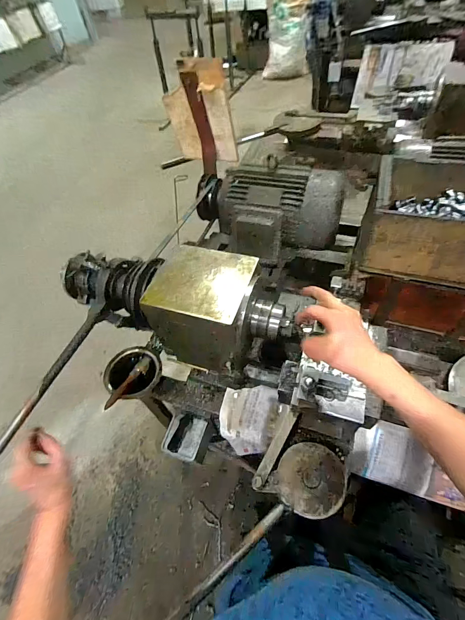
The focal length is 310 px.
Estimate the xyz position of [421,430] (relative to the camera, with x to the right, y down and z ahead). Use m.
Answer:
(0.215, 0.137, 0.349)

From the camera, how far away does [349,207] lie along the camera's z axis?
1.157 meters

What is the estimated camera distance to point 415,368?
0.603 meters

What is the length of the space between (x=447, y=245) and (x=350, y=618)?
1.912 ft

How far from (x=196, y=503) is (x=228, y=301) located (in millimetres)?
1045

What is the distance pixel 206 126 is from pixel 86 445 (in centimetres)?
139.4

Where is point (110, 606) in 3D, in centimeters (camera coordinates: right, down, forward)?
(-41.5, 100.9, 104.2)

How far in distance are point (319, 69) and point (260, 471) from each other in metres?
2.646

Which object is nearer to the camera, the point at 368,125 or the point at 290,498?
the point at 290,498

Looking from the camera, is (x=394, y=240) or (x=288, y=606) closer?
(x=288, y=606)

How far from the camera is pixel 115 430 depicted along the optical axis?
140.6 cm

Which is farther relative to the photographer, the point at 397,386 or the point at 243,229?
the point at 243,229

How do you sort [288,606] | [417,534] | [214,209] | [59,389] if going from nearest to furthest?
1. [288,606]
2. [417,534]
3. [214,209]
4. [59,389]

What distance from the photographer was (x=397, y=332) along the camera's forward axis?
2.571 ft

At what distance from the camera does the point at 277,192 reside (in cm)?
73.5

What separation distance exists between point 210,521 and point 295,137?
1.598 meters

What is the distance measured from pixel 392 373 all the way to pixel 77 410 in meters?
1.483

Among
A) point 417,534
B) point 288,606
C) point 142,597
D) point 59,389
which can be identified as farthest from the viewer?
point 59,389

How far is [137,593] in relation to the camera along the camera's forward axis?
106.5cm

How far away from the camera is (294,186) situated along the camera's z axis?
0.731 meters

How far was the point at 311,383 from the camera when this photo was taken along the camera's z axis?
45.8cm

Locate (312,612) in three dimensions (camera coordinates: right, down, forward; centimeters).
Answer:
(7.6, 28.6, 28.9)

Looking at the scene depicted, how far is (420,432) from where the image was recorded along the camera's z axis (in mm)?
352
